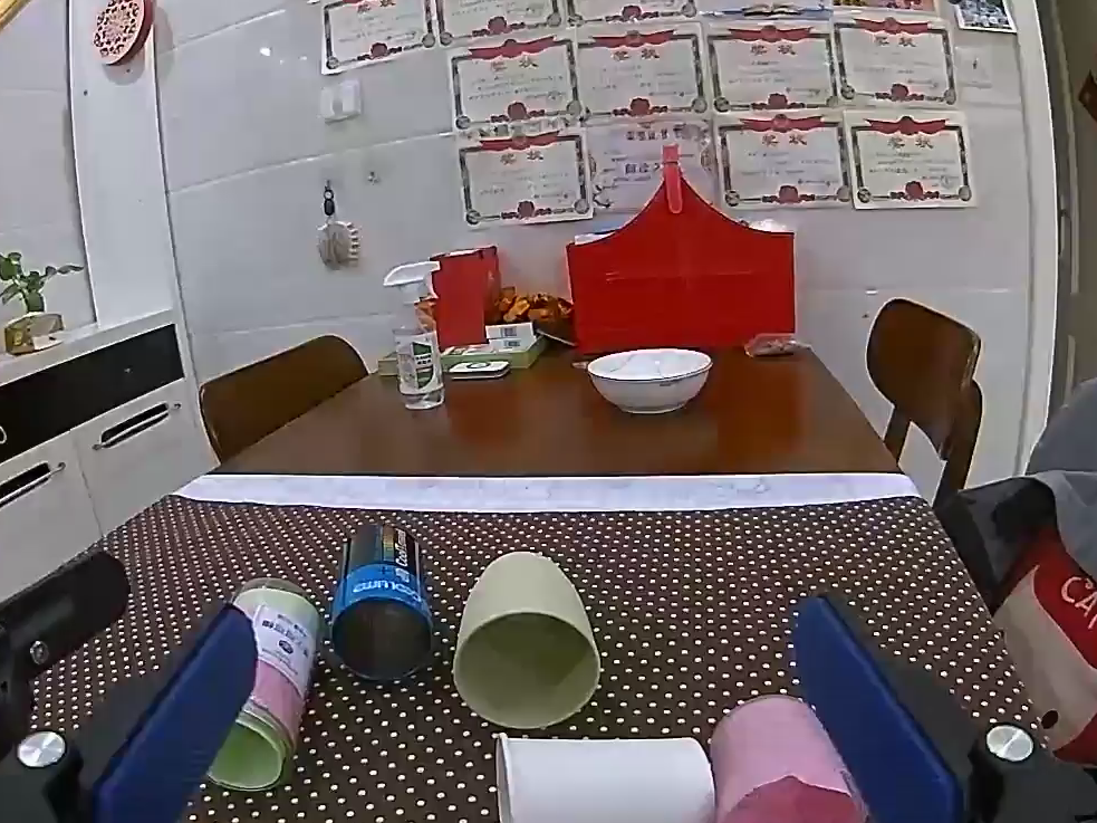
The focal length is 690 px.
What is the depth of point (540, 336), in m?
1.341
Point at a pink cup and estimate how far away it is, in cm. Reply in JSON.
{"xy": [785, 796], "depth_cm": 23.2}
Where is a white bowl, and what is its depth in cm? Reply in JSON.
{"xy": [647, 383], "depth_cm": 85.3}
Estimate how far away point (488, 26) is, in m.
1.300
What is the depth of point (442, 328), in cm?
135.5
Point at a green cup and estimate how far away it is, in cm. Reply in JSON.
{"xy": [523, 660], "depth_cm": 38.9}
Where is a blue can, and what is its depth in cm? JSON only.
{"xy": [382, 625], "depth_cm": 41.4}
